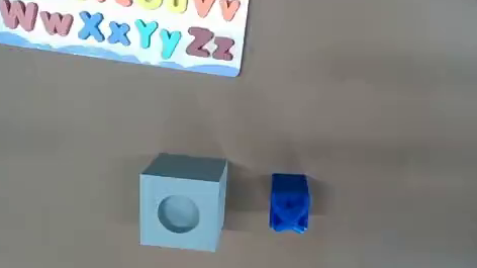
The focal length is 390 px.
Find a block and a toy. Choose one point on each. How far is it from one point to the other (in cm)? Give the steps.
Block: pixel (183, 216), depth ≈ 46.8 cm
Toy: pixel (288, 202), depth ≈ 45.5 cm
Gap across the image ≈ 12.6 cm
Depth gap = 46.8 − 45.5 = 1.3 cm
Straight-line distance = √(gap across the image² + depth gap²) = √(12.6² + 1.3²) = 12.7 cm
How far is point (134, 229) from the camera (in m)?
0.55
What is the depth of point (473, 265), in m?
0.55
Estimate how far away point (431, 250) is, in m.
0.55
